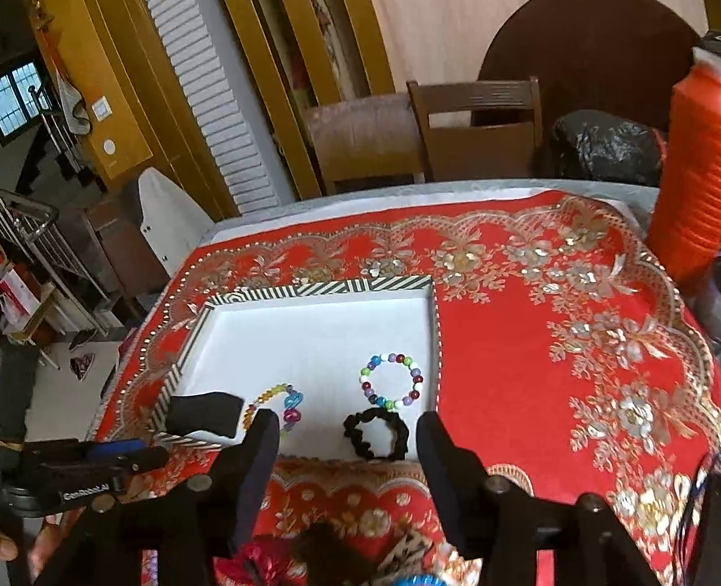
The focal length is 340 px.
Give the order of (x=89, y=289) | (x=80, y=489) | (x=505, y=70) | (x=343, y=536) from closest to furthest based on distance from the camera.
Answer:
1. (x=80, y=489)
2. (x=343, y=536)
3. (x=505, y=70)
4. (x=89, y=289)

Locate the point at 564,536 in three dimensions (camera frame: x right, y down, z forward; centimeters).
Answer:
(5.3, 5.9, 5.7)

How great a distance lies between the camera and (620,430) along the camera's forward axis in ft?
0.80

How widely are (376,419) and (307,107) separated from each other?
3.659 feet

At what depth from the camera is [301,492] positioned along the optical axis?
27.9 cm

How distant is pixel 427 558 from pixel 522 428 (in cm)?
15.1

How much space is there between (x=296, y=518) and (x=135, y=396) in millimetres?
332

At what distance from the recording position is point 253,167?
1.18 meters

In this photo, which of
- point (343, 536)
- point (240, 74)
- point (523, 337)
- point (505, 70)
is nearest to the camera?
point (343, 536)

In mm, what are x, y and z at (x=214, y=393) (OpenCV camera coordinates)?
(-164, 111, 341)

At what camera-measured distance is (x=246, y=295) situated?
0.47 metres

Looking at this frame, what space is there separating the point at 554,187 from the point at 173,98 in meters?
1.22

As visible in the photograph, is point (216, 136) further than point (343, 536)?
Yes

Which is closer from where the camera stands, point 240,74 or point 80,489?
point 80,489

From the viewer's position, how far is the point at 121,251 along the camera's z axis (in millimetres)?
1028

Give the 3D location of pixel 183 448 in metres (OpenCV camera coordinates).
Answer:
(-0.215, 0.184, 0.336)

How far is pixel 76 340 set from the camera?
2.01m

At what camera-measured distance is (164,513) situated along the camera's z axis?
0.199ft

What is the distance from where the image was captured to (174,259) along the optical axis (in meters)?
1.02

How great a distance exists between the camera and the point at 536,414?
285 millimetres

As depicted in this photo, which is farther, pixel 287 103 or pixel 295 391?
pixel 287 103

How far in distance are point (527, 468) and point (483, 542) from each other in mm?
245

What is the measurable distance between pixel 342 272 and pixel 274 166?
94.6cm
